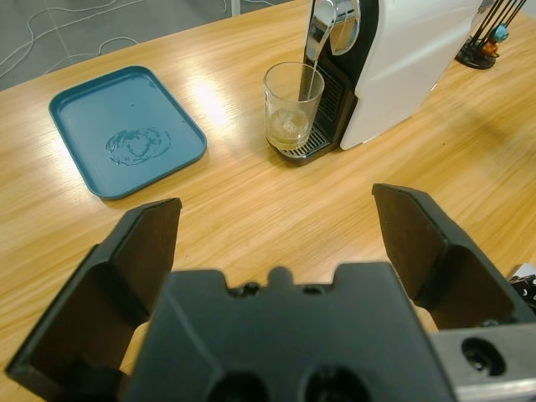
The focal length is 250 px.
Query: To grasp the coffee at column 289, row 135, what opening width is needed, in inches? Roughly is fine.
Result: Roughly 2 inches
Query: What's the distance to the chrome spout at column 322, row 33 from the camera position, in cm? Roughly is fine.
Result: Roughly 25 centimetres
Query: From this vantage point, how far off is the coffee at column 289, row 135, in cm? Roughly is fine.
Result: Roughly 33 centimetres
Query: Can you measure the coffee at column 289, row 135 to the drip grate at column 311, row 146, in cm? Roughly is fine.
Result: Roughly 5 centimetres
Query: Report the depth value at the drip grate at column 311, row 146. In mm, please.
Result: Roughly 364 millimetres
